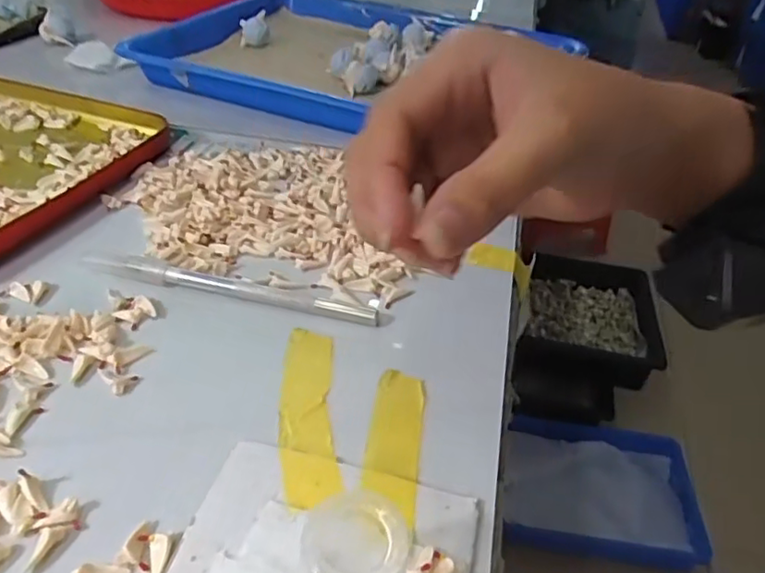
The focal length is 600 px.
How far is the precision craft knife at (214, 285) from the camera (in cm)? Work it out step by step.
Edges: (89, 256), (378, 321)
Real span across the line of sight ≈ 14.1 cm
Span in pixels = sqrt((378 - 89)^2 + (321 - 256)^2) = 296 px
Distance = focal length * real span / span in pixels = 600 * 14.1 / 296 = 28.6 cm
